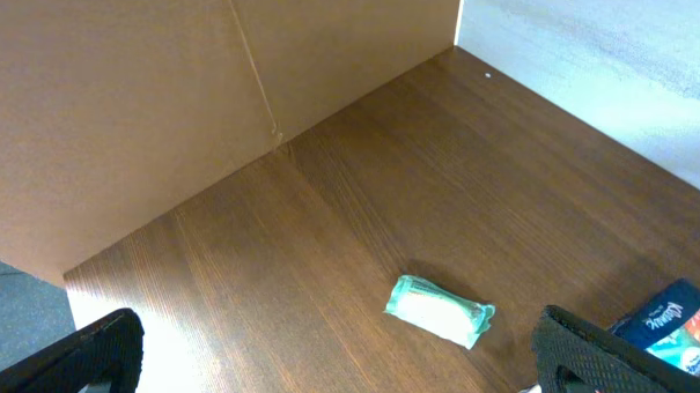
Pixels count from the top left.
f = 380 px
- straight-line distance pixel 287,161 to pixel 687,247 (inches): 23
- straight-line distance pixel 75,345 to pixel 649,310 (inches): 20
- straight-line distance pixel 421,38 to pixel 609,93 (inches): 13
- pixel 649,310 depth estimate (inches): 16
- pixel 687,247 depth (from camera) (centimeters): 48
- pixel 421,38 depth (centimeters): 70
